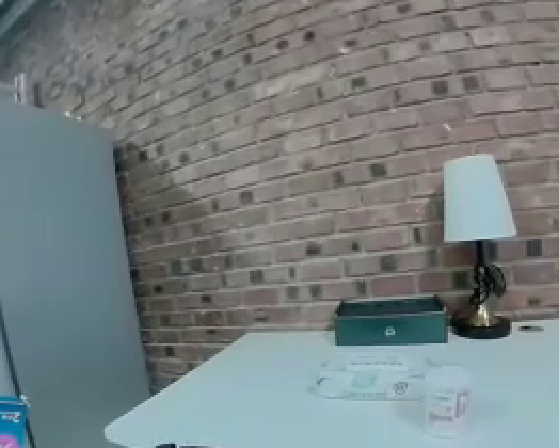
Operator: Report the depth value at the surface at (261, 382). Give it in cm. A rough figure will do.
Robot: 59 cm
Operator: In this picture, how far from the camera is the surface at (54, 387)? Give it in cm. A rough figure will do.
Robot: 64 cm
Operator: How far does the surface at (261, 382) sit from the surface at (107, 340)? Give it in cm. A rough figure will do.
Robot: 60 cm
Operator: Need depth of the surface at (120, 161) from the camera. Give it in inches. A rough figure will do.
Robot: 46 in
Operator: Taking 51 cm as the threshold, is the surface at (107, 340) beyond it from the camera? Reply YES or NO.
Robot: YES
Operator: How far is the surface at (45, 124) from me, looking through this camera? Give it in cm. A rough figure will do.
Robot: 79 cm
